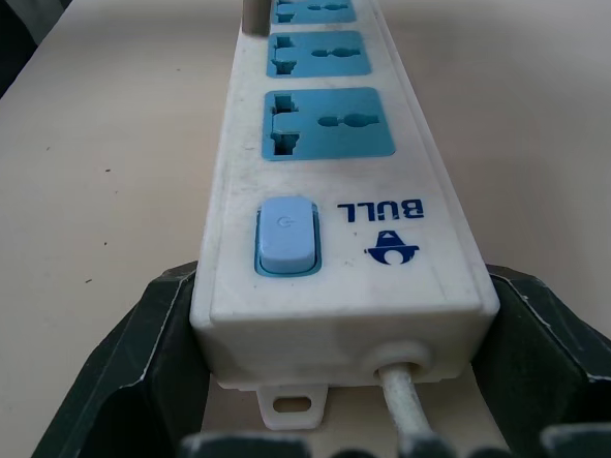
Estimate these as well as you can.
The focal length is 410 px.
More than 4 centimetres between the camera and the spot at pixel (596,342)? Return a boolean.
true
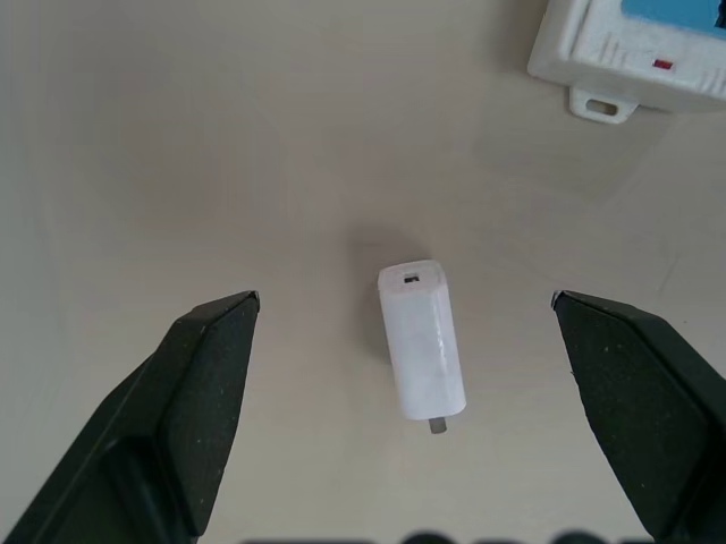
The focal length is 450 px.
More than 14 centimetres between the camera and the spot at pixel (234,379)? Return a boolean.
false
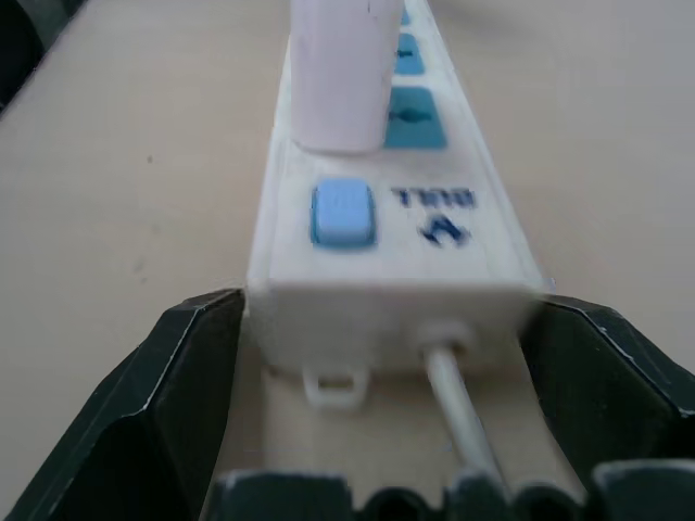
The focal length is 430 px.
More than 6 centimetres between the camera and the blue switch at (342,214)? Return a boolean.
true
